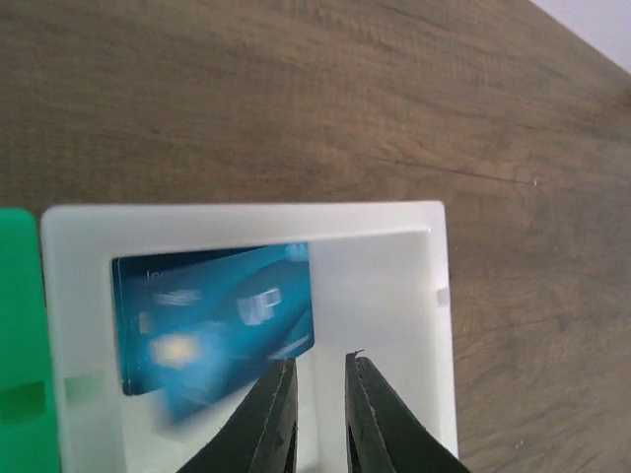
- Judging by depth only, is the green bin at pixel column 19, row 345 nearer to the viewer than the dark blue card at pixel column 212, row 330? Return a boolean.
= true
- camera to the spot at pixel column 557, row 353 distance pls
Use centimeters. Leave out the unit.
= 36.6
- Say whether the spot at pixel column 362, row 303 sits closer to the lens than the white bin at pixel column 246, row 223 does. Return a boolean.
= false
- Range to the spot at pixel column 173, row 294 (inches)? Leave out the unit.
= 5.9
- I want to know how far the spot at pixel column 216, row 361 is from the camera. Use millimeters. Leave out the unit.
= 161
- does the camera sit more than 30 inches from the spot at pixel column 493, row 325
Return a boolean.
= false
